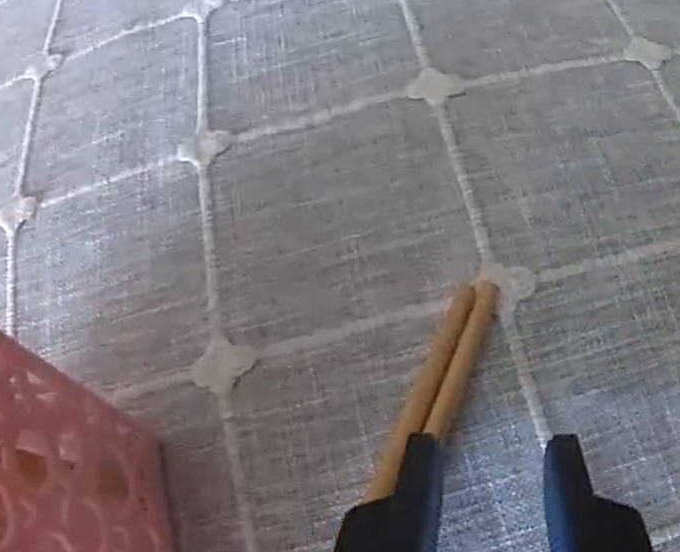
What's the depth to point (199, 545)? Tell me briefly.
Somewhere near 136 mm.
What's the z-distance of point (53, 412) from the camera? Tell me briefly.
The depth is 106 mm.
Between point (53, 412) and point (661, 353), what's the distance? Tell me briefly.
Roughly 136 mm.
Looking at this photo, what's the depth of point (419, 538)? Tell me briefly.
Approximately 89 mm.
